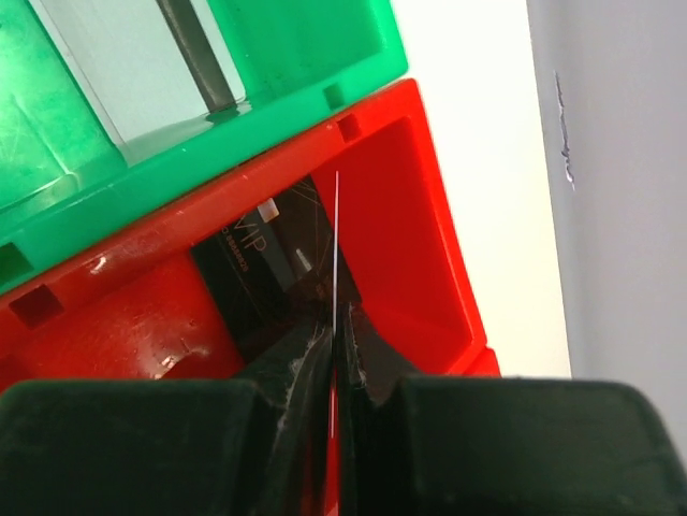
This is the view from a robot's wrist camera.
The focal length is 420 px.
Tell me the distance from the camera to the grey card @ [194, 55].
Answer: Approx. 6.4 in.
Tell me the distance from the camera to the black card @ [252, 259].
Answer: Approx. 7.3 in.
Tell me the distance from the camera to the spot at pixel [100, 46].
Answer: Approx. 5.6 in.
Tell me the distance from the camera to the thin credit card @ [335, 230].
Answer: Approx. 8.1 in.
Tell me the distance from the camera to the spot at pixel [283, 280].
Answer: Approx. 7.8 in.
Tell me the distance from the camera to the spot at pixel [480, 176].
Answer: Approx. 12.0 in.
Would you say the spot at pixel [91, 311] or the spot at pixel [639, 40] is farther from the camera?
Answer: The spot at pixel [639, 40].
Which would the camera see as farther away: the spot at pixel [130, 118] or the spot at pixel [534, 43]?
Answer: The spot at pixel [534, 43].
